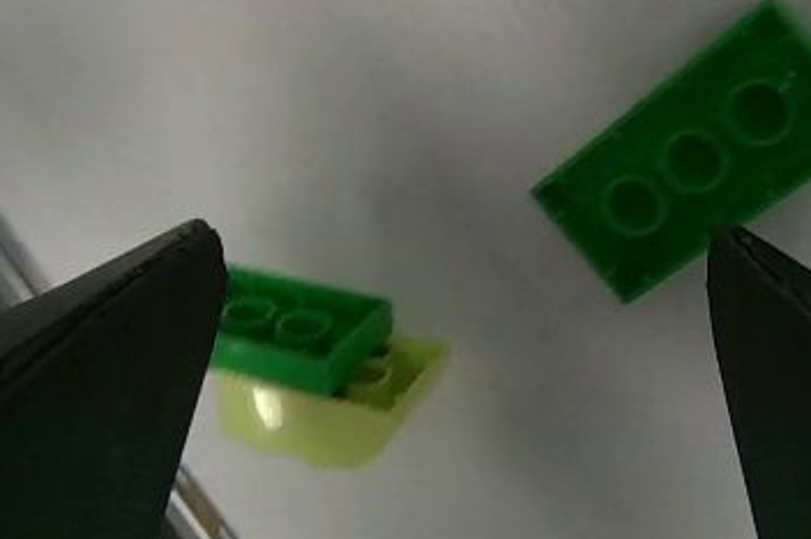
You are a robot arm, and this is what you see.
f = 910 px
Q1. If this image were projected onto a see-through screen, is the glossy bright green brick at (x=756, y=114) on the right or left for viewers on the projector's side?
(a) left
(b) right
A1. (b) right

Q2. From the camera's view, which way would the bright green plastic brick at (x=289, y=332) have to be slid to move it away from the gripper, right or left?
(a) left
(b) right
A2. (a) left

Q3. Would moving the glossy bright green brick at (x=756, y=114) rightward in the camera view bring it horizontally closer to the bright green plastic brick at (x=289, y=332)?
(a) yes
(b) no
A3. (b) no

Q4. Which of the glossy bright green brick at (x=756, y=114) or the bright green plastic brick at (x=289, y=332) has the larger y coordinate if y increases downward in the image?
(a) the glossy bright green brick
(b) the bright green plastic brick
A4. (b) the bright green plastic brick

